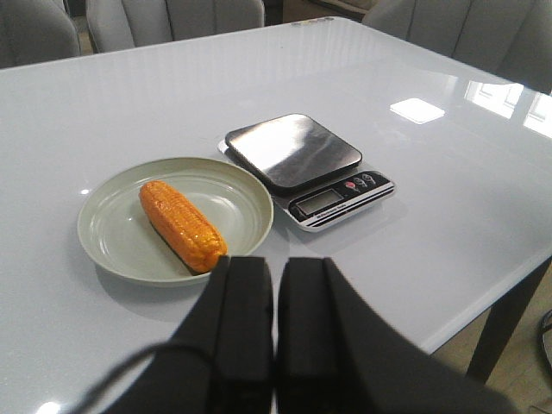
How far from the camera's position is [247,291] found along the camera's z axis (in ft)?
0.314

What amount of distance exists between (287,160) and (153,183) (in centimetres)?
15.9

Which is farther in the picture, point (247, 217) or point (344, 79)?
point (344, 79)

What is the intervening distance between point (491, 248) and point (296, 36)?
70.9 centimetres

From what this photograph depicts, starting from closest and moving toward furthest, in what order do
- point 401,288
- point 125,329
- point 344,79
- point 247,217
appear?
point 125,329 < point 401,288 < point 247,217 < point 344,79

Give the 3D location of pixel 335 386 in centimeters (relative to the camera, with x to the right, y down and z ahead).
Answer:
(1.1, 3.6, 7.7)

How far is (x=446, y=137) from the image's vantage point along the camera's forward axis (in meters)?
0.658

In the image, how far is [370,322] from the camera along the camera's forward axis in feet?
0.266

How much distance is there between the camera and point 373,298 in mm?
402

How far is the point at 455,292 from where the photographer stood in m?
0.415

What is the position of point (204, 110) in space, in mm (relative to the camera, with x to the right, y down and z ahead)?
(-117, -125, 686)

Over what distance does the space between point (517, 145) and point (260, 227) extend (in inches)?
17.68

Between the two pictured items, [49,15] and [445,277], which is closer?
[445,277]

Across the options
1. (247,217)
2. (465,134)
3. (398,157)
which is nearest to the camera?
(247,217)

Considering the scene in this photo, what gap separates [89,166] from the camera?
55.0 centimetres

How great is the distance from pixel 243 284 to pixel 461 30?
121.7 centimetres

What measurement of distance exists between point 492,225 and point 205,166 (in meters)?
0.347

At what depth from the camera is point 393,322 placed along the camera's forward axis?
0.383 m

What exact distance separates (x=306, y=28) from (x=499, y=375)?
3.482ft

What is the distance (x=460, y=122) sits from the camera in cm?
69.7

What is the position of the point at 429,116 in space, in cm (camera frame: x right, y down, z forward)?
(25.6, -11.9, 71.1)

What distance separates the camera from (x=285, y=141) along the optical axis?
54.7 centimetres

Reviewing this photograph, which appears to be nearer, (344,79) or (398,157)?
(398,157)
